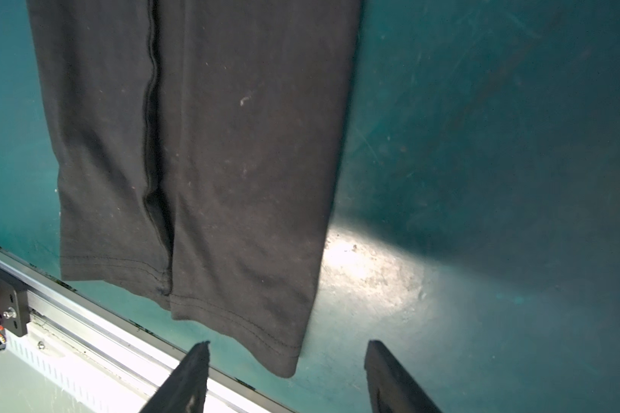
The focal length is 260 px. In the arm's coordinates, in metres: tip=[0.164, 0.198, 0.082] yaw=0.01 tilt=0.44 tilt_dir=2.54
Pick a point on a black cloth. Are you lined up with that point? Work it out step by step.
Black cloth: pixel (194, 95)
Going straight down, the gripper lands at: (321, 275)
Error right in the image ≈ -0.084 m
Error up in the image ≈ 0.103 m
Image right, in the arm's axes = (cos(yaw), sin(yaw)) = (cos(0.01), sin(0.01)) = (1.000, 0.010)
Image up, in the arm's axes = (-sin(yaw), cos(yaw)) = (-0.010, 1.000)
Move = error right · image right + error up · image up = -0.084 · (1.000, 0.010) + 0.103 · (-0.010, 1.000) = (-0.085, 0.102) m
New position = tip + move = (0.164, 0.198) + (-0.085, 0.102) = (0.079, 0.300) m
Length of the move = √((-0.085)² + 0.102²) = 0.133 m
Lined up (within 0.02 m)? 0.133 ≥ 0.02, so no
